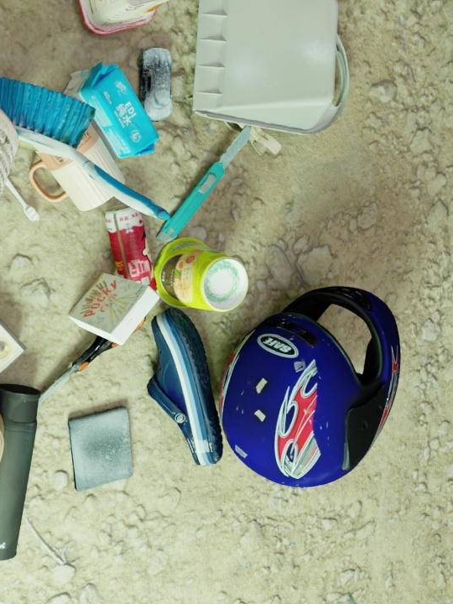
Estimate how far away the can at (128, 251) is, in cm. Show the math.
Edges: (127, 207), (142, 284)
Physical size: about 11.4 cm
Size in pixels = sqrt((142 - 127)^2 + (284 - 207)^2) = 78 px
Focal length: about 770 px
Distance from the camera = focal length * physical size / size in pixels = 770 * 11.4 / 78 = 112.5 cm
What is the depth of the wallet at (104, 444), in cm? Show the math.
Edges: (100, 411), (100, 486)
Physical size: about 11.5 cm
Size in pixels = 486 - 411 = 75 px
Distance from the camera = focal length * physical size / size in pixels = 770 * 11.5 / 75 = 118.1 cm
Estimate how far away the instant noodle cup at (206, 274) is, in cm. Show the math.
Edges: (152, 277), (248, 277)
Physical size: about 14.2 cm
Size in pixels = 248 - 152 = 96 px
Distance from the camera = focal length * physical size / size in pixels = 770 * 14.2 / 96 = 113.9 cm
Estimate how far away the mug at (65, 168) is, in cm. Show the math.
Edges: (33, 187), (106, 146)
Physical size: about 11.7 cm
Size in pixels = sqrt((106 - 33)^2 + (187 - 146)^2) = 84 px
Distance from the camera = focal length * physical size / size in pixels = 770 * 11.7 / 84 = 107.2 cm
